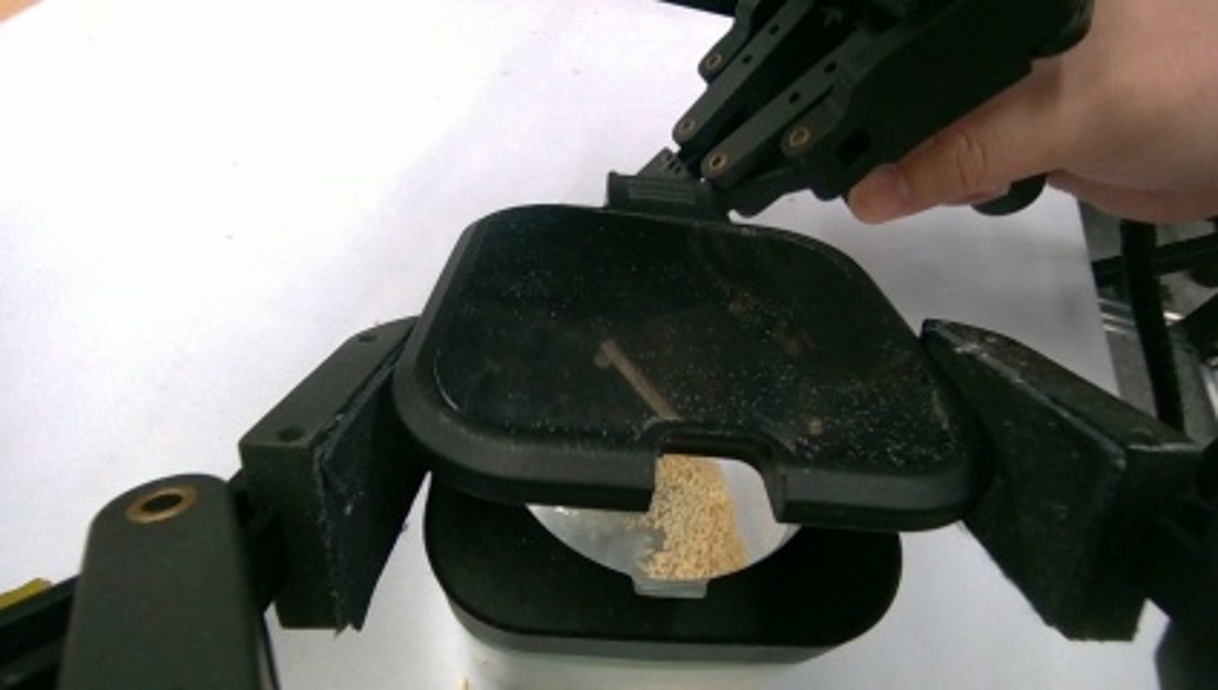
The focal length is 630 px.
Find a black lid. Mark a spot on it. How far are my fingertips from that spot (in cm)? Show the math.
Where the fingertips would meet: at (664, 356), depth ~ 11.2 cm
Black lid: at (627, 337), depth ~ 8.5 cm
Forward = object depth - fingertip depth = 8.5 - 11.2 = -2.7 cm
Right of the fingertips ~ -0.7 cm
Down from the fingertips ~ -0.3 cm
Total distance = sqrt(forward**2 + right**2 + down**2) = sqrt((-2.7)**2 + (-0.7)**2 + (-0.3)**2) = 2.8 cm
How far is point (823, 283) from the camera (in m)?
0.10
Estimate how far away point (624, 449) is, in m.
0.07
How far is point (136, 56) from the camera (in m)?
0.28
